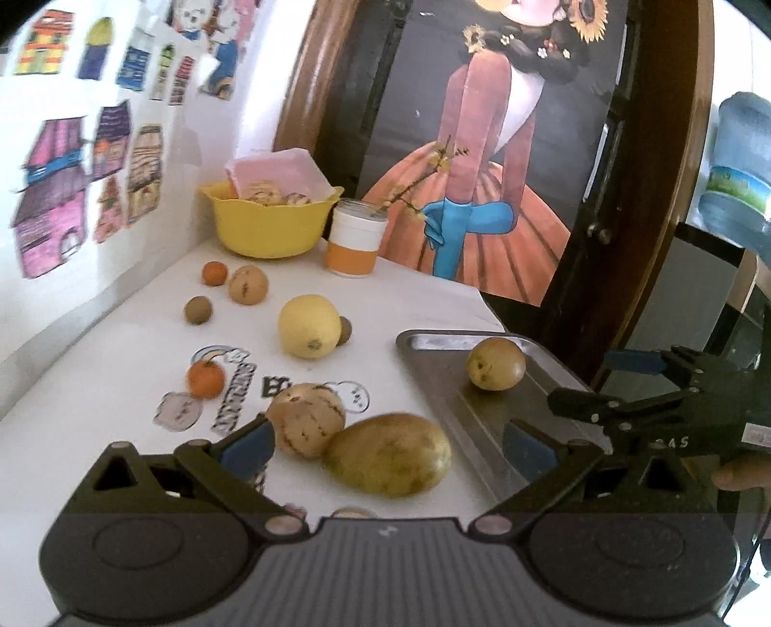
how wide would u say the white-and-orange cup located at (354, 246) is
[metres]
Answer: 0.076 metres
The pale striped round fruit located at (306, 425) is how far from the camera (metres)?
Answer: 0.194 metres
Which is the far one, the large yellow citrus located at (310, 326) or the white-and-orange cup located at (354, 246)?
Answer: The white-and-orange cup
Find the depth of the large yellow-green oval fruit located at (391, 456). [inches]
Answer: 7.2 inches
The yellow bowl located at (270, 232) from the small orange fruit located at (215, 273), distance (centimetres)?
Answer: 10.1 centimetres
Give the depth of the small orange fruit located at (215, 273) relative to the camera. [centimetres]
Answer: 38.0 centimetres
